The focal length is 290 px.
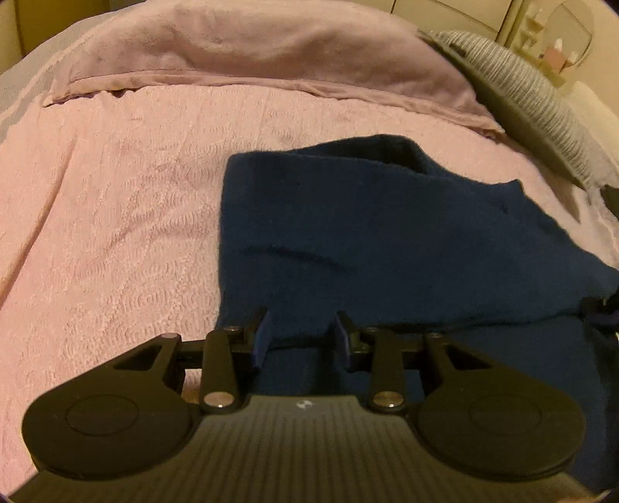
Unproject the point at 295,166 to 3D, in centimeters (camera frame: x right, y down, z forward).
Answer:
(-0.6, -5.7, 19.5)

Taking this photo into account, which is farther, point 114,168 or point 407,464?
point 114,168

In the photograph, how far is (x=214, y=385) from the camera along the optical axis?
66 mm

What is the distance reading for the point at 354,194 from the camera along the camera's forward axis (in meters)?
0.19

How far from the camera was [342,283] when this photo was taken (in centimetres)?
16.3

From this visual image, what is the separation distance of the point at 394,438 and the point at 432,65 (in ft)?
1.75

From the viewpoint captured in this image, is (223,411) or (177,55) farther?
(177,55)

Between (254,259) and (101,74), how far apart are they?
39.0 centimetres

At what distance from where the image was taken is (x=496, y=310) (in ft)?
0.50

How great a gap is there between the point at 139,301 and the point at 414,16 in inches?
84.01

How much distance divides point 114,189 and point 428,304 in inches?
11.17

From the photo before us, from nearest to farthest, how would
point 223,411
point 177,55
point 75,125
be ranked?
point 223,411 < point 75,125 < point 177,55

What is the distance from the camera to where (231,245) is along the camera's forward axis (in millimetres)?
172

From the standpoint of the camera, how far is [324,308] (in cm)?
15.6

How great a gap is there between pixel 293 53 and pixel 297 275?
1.158ft

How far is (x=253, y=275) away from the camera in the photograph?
0.536 feet

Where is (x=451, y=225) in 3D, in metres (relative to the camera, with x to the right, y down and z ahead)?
(0.099, -0.016, 0.178)

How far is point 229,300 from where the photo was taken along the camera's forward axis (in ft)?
0.52

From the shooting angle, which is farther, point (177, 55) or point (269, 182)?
point (177, 55)

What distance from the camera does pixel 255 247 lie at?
0.17 metres

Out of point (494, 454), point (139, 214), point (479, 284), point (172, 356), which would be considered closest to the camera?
point (494, 454)

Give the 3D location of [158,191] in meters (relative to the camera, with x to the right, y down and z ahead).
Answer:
(-0.135, -0.054, 0.243)

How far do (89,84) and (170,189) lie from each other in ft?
0.87
